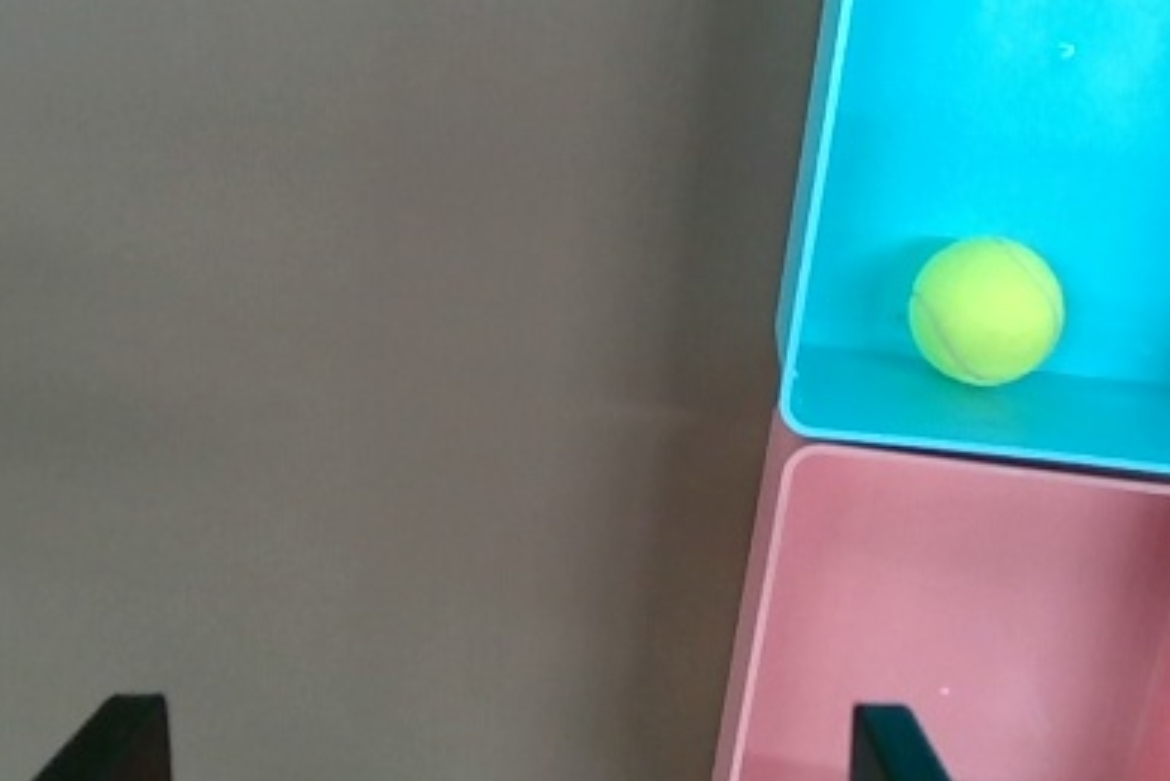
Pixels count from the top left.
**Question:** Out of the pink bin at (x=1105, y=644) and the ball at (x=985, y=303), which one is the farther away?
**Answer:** the pink bin

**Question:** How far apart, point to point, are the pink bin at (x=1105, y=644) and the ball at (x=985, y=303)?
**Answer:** 8.8 inches

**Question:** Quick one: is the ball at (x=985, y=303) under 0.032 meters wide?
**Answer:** no

